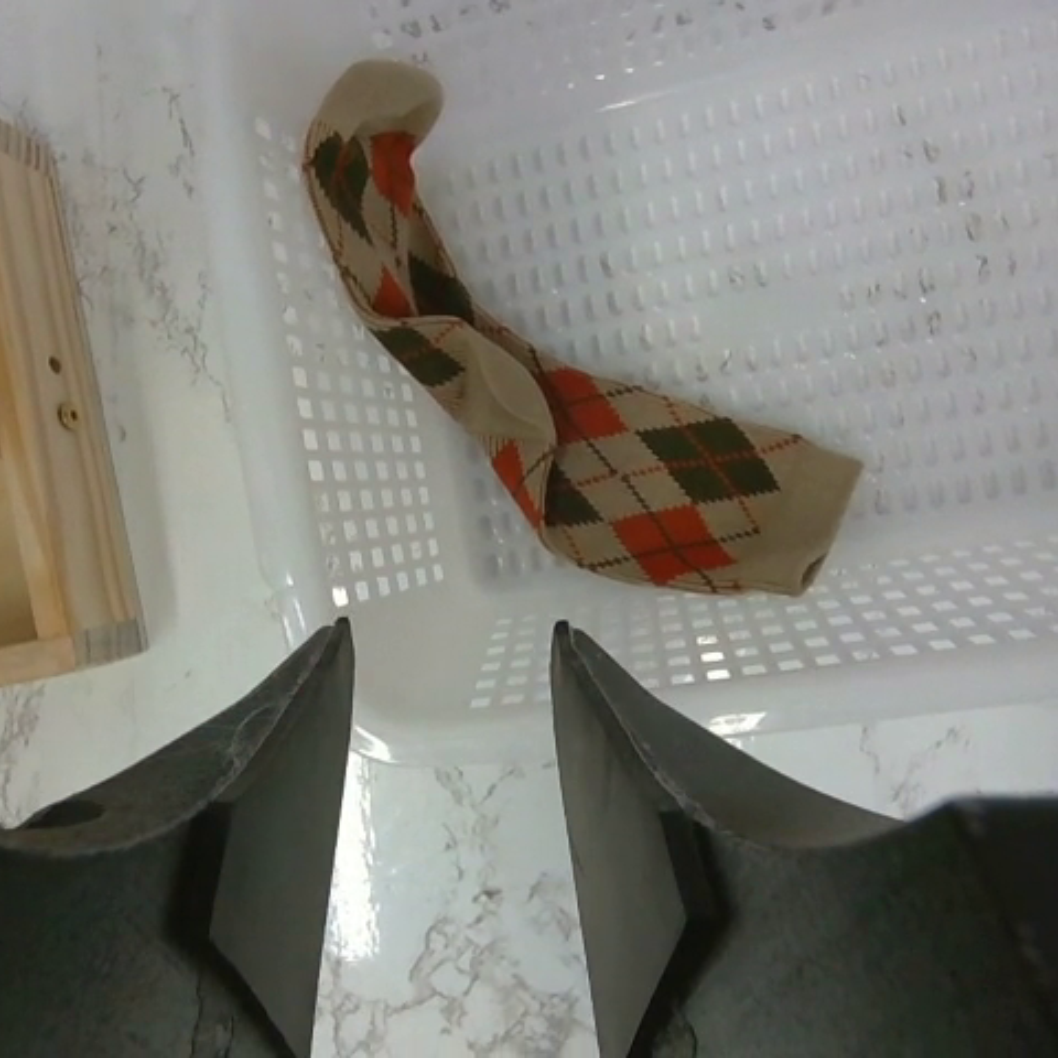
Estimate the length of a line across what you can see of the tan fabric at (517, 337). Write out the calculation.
True size ≈ 22.5 cm
Edges: (307, 148), (799, 593)
Size in the image = √((799 − 307)² + (593 − 148)²) = 663 px
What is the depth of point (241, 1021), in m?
0.078
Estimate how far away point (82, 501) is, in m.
0.366
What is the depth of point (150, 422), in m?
0.390
